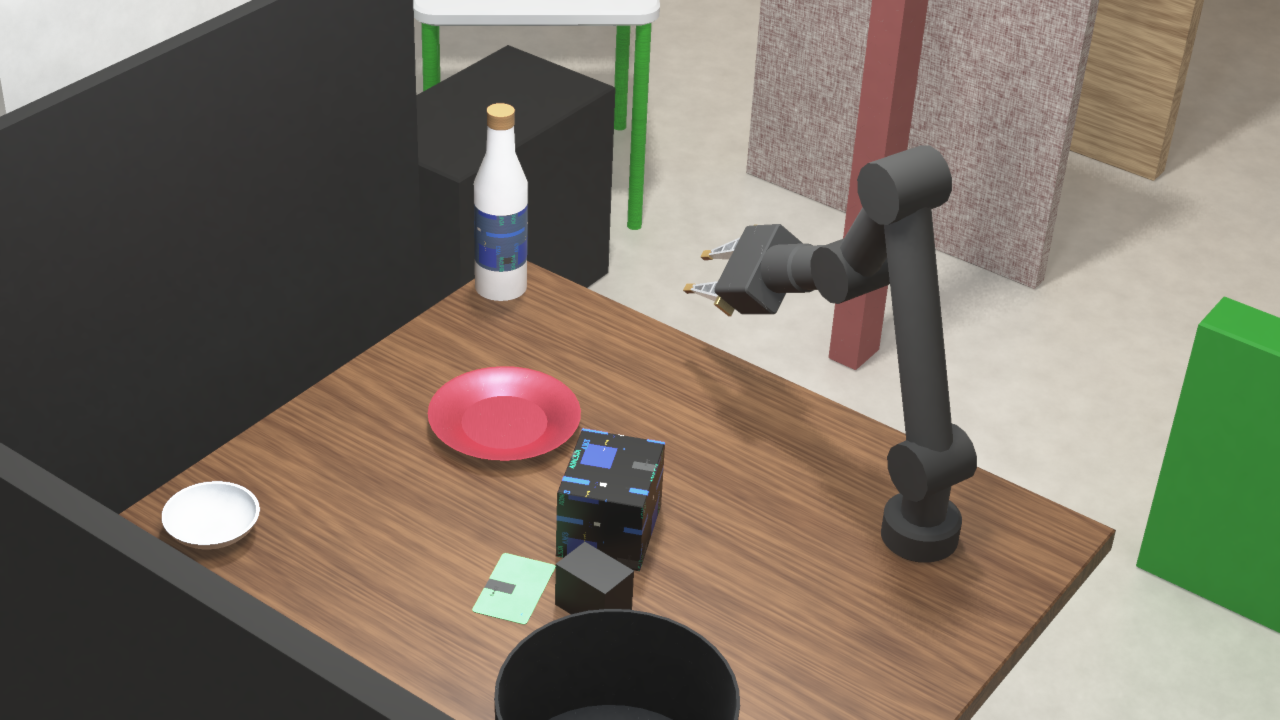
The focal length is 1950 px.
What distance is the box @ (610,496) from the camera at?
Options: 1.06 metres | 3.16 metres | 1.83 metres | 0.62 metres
1.83 metres
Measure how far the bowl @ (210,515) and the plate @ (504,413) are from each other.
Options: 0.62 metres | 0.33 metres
0.33 metres
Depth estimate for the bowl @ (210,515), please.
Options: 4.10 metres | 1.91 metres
1.91 metres
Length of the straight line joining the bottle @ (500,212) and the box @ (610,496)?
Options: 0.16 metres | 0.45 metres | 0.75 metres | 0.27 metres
0.45 metres
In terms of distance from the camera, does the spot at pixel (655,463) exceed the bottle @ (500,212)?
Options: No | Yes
No
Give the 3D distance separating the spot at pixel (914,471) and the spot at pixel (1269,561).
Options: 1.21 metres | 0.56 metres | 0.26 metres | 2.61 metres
1.21 metres
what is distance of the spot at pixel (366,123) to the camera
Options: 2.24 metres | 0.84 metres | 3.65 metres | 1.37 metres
2.24 metres
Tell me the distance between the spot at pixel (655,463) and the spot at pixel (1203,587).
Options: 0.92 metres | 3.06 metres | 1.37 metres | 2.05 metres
1.37 metres
